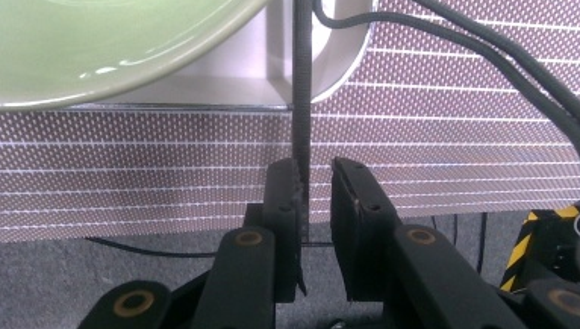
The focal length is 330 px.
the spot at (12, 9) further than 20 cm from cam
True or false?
false

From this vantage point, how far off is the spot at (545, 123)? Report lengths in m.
It's 0.152 m away.

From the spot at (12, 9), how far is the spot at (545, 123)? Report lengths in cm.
Looks like 19.9 cm.

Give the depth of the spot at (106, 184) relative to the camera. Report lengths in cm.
13.6 cm.

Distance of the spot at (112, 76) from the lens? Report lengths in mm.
It's about 51 mm away.

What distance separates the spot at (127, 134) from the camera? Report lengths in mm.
Looks like 122 mm.

